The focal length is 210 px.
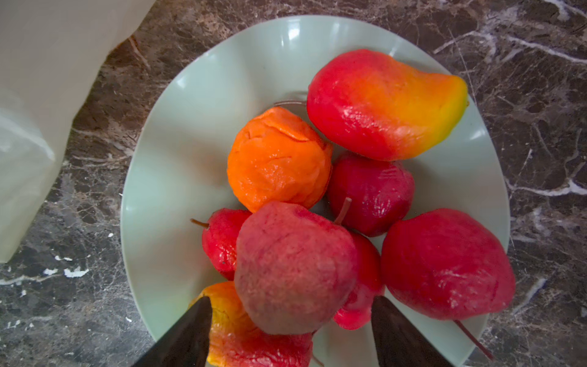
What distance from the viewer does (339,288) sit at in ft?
0.289

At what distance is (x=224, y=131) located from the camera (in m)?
0.148

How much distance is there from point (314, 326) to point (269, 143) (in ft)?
0.293

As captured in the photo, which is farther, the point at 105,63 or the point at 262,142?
the point at 105,63

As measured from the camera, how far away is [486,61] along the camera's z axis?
186 millimetres

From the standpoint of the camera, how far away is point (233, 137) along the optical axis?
0.153m

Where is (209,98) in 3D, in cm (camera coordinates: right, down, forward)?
(-5.4, -5.5, 13.5)

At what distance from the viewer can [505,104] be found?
0.185 meters

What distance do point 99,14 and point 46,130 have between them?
107mm

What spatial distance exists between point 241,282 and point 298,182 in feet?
0.189

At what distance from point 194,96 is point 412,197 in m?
0.152

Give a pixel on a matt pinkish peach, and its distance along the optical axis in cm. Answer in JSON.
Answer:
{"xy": [292, 267], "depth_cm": 8.6}

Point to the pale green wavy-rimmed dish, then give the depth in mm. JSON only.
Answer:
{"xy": [177, 159], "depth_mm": 135}

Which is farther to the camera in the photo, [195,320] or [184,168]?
[184,168]

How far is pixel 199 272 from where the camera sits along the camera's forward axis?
141 mm

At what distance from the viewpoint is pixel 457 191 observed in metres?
0.137

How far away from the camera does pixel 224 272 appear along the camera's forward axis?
13.4 cm

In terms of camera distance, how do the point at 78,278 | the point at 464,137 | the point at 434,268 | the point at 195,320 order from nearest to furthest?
the point at 195,320 → the point at 434,268 → the point at 464,137 → the point at 78,278

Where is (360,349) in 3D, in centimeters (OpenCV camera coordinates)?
(4.6, 9.9, 13.6)

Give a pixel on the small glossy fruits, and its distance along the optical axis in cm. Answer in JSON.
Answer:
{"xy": [276, 159], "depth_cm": 11.9}
